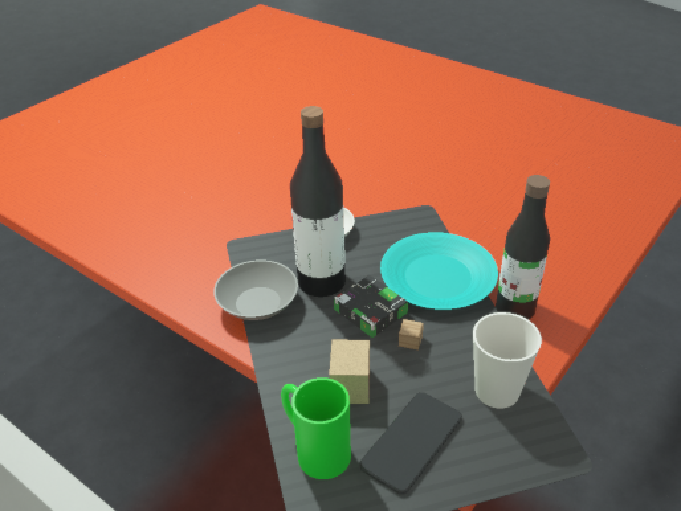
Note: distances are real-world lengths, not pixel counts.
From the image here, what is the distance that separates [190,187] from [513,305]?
25.68 inches

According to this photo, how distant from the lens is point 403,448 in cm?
88.8

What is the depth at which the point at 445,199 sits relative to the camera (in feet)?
4.284

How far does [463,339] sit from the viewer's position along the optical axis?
3.399 feet

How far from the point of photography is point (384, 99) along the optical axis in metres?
1.602

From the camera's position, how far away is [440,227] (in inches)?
48.85

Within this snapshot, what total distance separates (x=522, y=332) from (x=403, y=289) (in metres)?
0.232

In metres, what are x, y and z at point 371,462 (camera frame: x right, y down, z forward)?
(0.038, 0.253, 0.873)

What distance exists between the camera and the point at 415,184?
1.344m

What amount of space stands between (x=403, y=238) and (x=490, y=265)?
0.495ft

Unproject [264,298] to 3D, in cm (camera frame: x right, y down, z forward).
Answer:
(-11.7, 6.6, 110.9)

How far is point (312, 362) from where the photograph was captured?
1012 millimetres

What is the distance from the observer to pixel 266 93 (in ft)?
5.378

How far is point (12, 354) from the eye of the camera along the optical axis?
2.112 meters

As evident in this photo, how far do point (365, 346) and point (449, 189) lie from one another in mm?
478

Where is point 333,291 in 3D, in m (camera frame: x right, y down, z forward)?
(-0.011, 0.056, 1.113)

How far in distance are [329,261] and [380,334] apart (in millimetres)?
133

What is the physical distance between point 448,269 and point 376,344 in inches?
7.82
